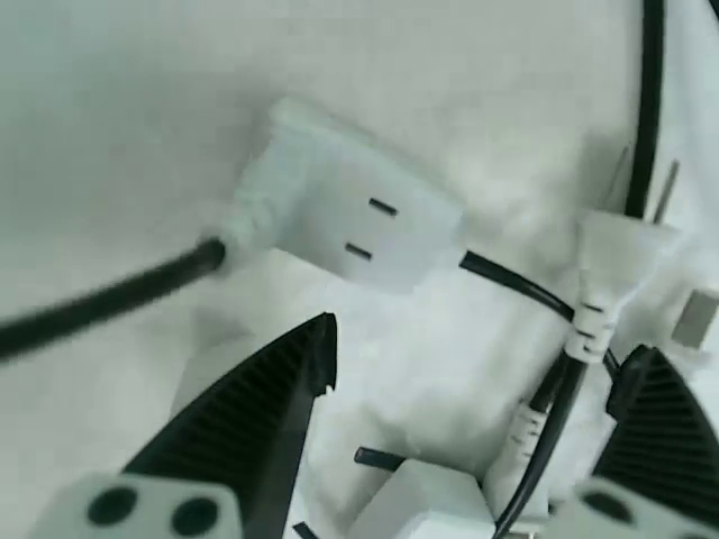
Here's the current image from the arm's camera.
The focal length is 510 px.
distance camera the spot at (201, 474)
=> ~8.1 centimetres
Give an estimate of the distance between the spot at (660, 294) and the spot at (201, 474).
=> ~12.9 centimetres
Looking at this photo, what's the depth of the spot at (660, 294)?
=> ~14.4 centimetres
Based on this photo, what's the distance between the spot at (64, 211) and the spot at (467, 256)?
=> ~10.6 centimetres
